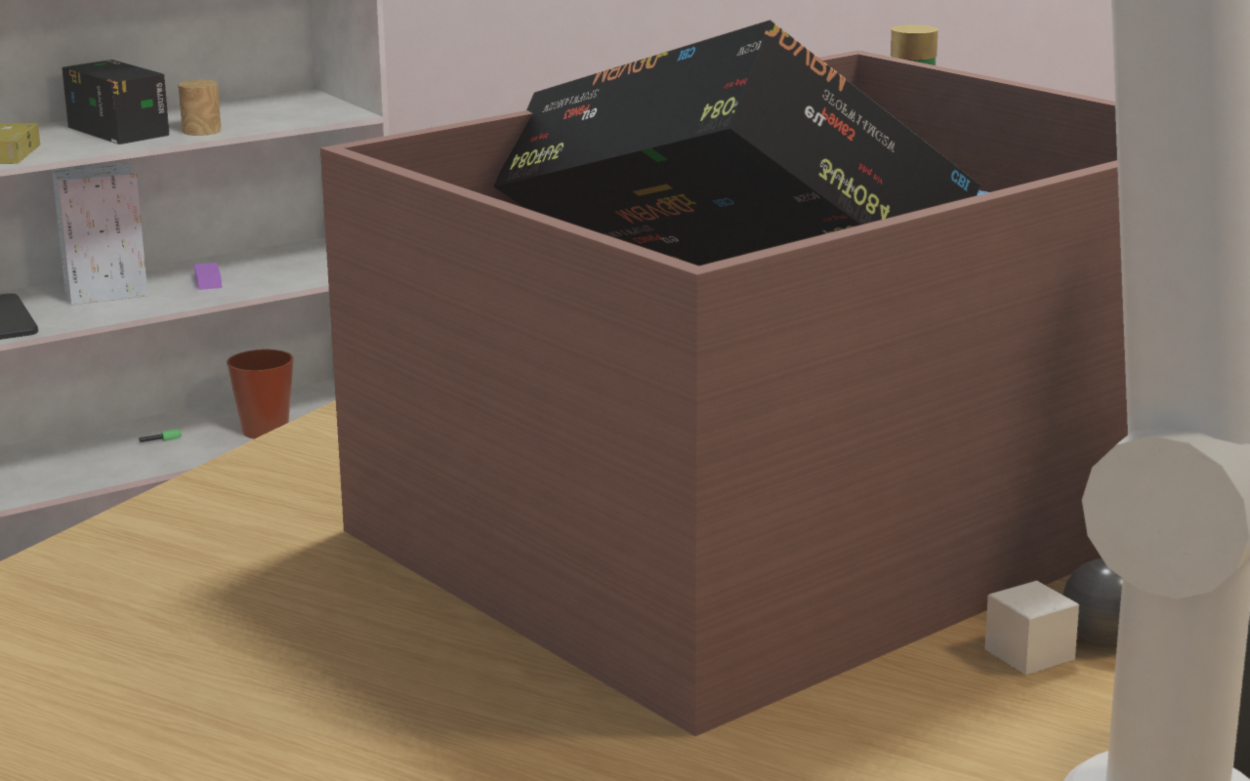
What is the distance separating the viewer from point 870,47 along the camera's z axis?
3.54 metres

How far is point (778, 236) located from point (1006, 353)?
0.14 meters

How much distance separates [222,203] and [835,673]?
183.9 cm

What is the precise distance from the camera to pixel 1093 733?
935 mm

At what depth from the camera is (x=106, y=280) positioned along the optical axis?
8.209 ft

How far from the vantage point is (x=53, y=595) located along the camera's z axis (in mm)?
1080

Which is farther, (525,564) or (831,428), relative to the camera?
(525,564)

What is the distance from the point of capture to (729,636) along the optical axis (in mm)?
933

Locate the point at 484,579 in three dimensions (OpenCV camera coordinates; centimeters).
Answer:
(-7.2, 9.6, 104.8)

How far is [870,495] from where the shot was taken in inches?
38.19

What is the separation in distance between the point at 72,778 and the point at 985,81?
663 mm

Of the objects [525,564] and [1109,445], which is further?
[1109,445]

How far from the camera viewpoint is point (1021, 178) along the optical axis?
122.1cm

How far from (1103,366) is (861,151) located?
0.17 metres

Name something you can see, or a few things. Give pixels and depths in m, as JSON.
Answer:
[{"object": "box", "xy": [723, 151], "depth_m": 0.998}]

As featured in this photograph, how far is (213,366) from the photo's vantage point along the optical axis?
2.74 m

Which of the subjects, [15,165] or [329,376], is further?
[329,376]

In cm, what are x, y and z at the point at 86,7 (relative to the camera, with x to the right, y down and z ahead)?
(-65.7, -46.8, 250.5)
